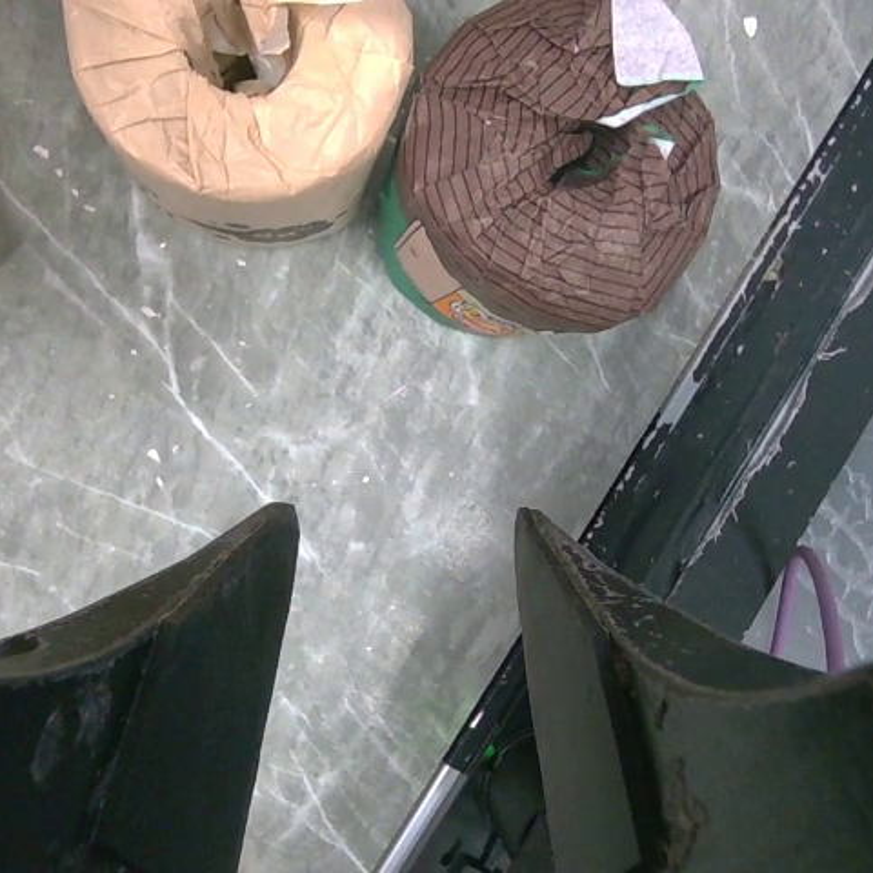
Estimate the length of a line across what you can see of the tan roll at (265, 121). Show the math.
Physical span ~ 9.4 cm
Endpoints: (95, 121), (391, 121)
Apparent span = 391 - 95 = 296 px
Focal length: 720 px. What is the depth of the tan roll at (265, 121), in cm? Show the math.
Depth = focal length * physical span / apparent span = 720 * 9.4 / 296 = 22.9 cm
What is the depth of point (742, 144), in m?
0.392
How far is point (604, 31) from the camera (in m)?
0.228
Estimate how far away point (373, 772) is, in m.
0.378
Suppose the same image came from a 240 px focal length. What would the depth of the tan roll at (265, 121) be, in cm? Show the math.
Depth = focal length * physical span / apparent span = 240 * 9.4 / 296 = 7.6 cm
